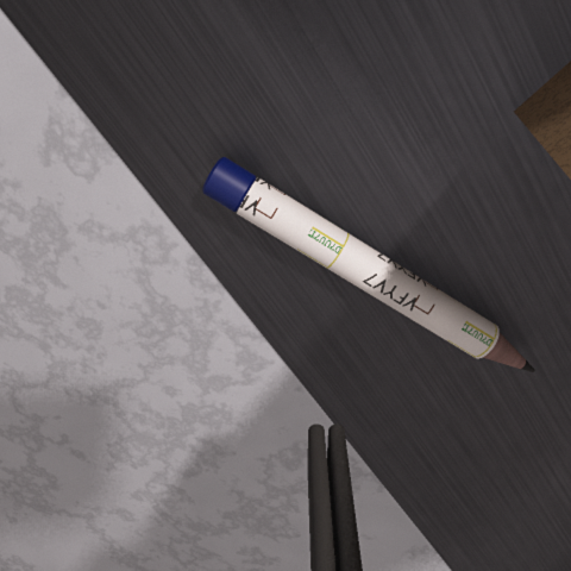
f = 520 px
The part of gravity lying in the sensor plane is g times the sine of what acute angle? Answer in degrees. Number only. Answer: 33
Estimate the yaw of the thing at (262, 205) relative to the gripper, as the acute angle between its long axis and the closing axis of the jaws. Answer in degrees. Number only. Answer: 30
